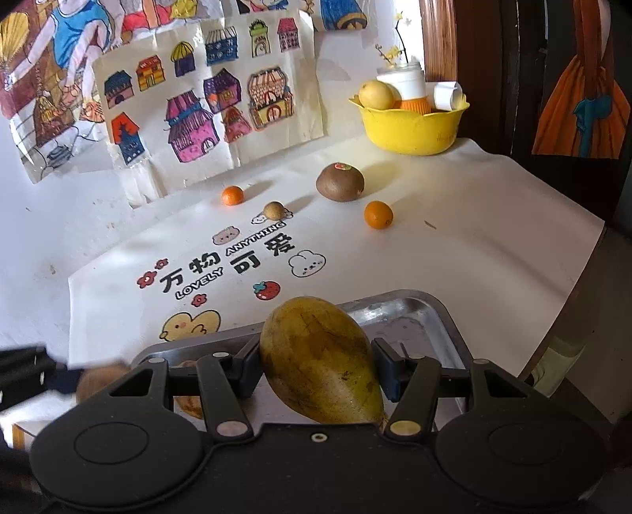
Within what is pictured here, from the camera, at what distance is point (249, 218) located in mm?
409

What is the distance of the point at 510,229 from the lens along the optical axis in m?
0.32

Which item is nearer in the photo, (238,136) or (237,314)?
(237,314)

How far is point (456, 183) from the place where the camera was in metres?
0.40

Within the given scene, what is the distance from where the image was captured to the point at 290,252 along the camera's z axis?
0.34m

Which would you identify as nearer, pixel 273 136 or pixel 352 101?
pixel 352 101

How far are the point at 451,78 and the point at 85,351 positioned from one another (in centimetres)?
74.4

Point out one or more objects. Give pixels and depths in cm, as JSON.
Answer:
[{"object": "rimmed metal tray", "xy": [399, 316], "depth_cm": 25.3}, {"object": "white printed mat", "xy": [474, 237], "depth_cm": 31.5}, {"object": "yellow-green mango", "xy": [320, 360], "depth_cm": 10.5}]

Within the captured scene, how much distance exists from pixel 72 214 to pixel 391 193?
0.51 m

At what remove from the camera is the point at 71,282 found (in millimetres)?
365

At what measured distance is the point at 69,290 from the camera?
0.36 m

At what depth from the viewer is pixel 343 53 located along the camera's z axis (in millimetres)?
441

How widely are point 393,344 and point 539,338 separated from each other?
0.467ft

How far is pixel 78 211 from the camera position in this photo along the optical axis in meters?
0.35

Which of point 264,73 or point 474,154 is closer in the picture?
point 264,73

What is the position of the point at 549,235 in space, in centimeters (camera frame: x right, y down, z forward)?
(30.2, -4.8, 29.8)

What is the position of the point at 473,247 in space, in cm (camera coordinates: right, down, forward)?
(17.5, -2.8, 30.3)

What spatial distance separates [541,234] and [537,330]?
160 millimetres
